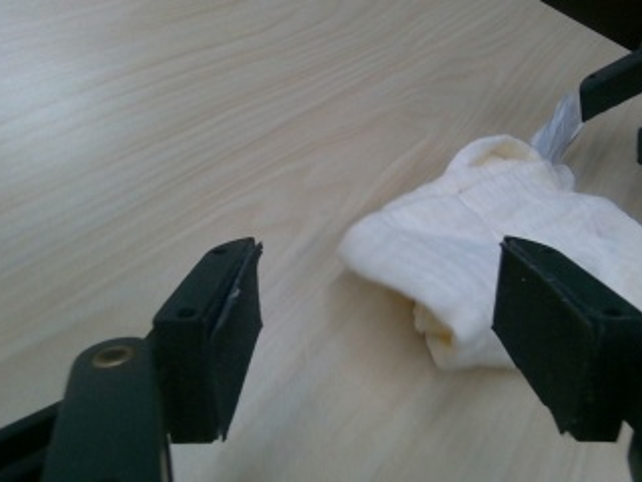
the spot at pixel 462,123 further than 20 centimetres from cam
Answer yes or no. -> Yes.
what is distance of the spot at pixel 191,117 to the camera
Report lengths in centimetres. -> 23.4 centimetres.
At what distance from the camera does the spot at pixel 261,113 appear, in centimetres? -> 24.8 centimetres.
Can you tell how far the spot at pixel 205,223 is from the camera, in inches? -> 7.7 inches.
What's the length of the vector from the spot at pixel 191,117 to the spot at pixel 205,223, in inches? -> 2.8 inches.
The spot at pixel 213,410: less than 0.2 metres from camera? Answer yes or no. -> Yes.
